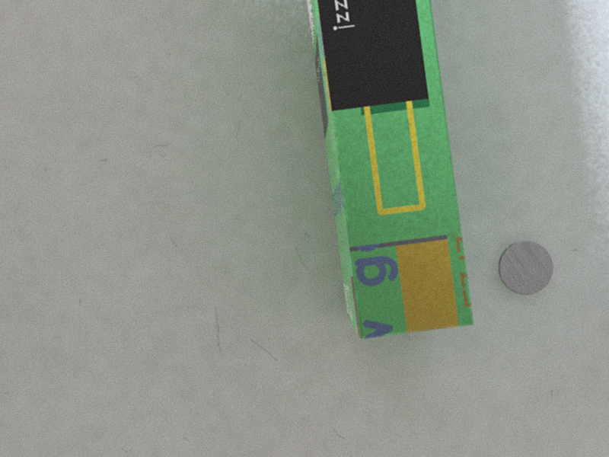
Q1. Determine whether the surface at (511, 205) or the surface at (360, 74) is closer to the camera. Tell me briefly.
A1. the surface at (360, 74)

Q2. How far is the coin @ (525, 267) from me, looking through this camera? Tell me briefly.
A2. I'd estimate 35.0 cm.

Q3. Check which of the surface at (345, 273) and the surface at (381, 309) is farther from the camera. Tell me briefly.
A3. The surface at (345, 273) is the farther one.

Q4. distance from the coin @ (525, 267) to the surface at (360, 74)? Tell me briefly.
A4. Somewhere around 12.8 cm.

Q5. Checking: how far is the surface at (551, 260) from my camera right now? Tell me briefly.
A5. The surface at (551, 260) sits about 35.0 cm away.

